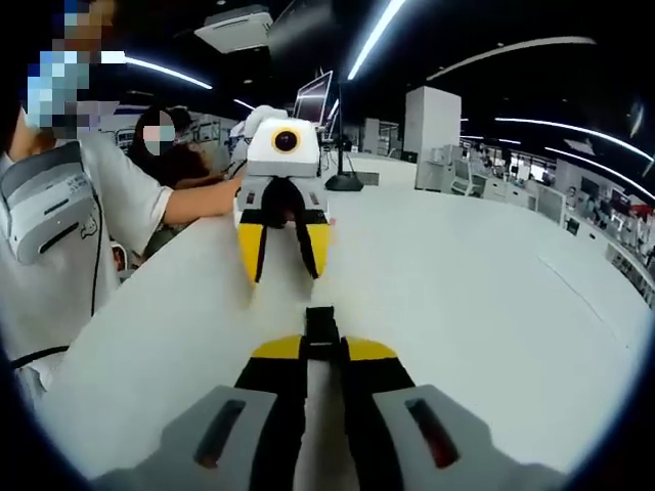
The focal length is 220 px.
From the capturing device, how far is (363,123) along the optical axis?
4.86 metres

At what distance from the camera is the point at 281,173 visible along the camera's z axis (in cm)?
22.5

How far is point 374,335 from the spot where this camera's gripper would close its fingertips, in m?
0.03

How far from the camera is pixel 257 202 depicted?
0.19 meters

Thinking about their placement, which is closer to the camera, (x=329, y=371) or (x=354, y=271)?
(x=329, y=371)

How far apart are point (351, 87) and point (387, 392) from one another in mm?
5983

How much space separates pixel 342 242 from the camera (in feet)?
0.91

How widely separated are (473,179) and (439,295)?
133.65 inches

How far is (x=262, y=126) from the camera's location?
19.2 cm

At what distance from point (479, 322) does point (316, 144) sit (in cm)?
23.8

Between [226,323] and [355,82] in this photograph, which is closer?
[226,323]

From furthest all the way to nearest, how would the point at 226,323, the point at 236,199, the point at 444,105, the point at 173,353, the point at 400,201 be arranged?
1. the point at 444,105
2. the point at 400,201
3. the point at 236,199
4. the point at 226,323
5. the point at 173,353

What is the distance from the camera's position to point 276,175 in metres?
0.23

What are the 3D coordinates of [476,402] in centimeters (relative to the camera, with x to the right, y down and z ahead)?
(9.3, 9.7, 8.3)

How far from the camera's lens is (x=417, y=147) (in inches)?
164.87

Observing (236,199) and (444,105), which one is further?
(444,105)

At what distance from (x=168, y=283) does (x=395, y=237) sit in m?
0.29

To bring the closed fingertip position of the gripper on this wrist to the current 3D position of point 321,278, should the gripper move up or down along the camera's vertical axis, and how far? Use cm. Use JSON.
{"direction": "up", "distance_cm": 2.4}

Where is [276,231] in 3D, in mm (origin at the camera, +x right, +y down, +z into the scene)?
(-68, -20, 294)

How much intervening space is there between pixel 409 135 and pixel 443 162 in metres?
1.34

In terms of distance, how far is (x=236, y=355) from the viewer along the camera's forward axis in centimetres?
11.6

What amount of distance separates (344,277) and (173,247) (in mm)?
222

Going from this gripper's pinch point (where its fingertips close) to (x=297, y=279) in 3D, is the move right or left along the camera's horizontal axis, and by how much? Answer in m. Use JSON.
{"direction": "left", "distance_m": 0.038}

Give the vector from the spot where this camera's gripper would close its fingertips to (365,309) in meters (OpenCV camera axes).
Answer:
(0.020, -0.004, 0.039)

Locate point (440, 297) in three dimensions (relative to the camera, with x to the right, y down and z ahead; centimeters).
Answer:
(10.8, 4.9, 18.1)

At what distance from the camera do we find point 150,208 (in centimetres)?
27.5

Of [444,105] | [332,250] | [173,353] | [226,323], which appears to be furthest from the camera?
[444,105]
